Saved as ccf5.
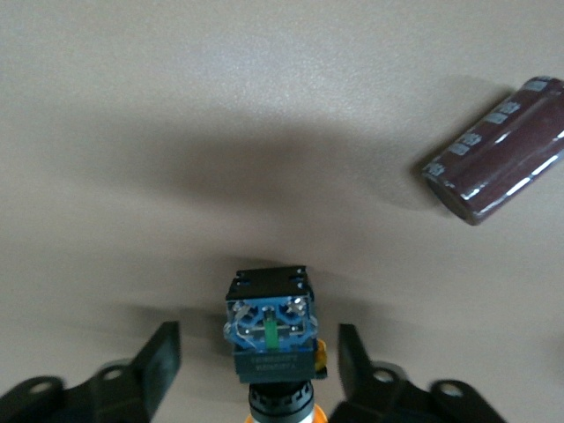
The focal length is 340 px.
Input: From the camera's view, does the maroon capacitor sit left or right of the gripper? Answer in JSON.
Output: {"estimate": "right"}
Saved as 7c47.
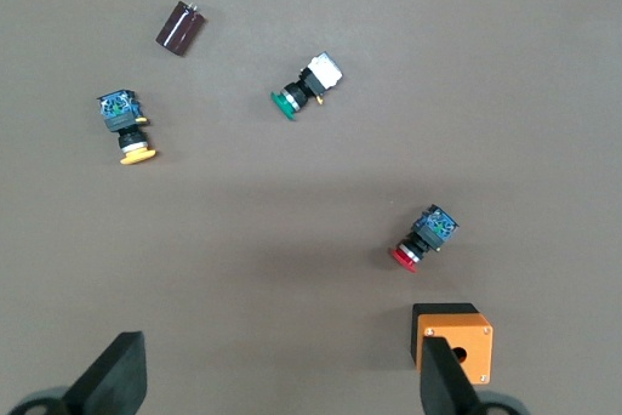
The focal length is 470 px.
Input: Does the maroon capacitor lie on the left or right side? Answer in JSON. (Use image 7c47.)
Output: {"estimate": "left"}
